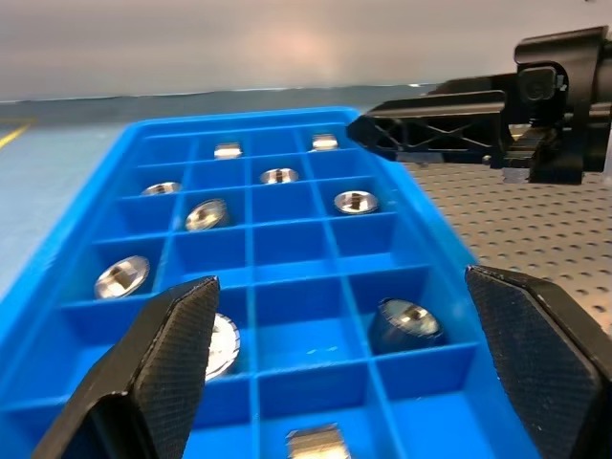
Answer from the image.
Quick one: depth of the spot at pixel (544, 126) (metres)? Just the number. 0.148
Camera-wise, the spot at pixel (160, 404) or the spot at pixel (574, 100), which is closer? spot at pixel (160, 404)
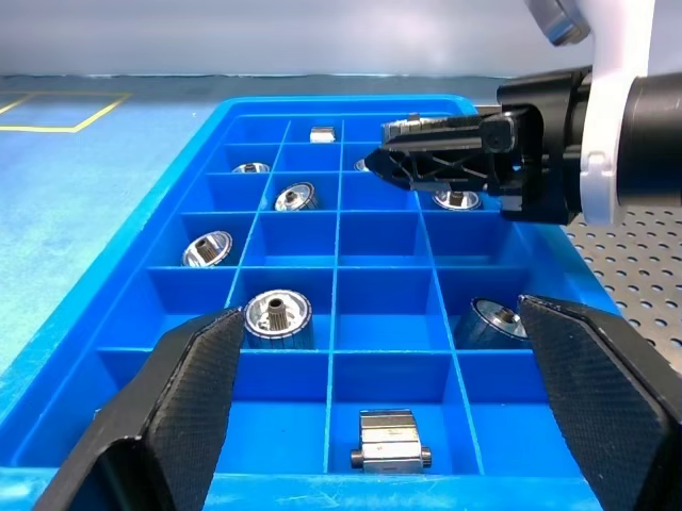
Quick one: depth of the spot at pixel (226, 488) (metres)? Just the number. 0.113
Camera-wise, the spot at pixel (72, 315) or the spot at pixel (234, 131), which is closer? spot at pixel (72, 315)
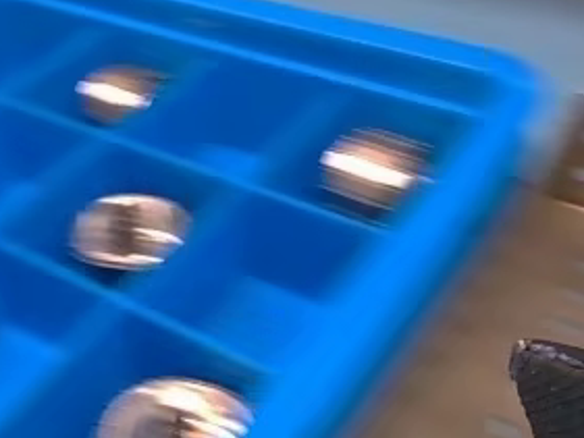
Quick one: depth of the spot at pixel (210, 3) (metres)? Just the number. 0.297
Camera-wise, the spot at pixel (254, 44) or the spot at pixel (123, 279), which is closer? spot at pixel (123, 279)
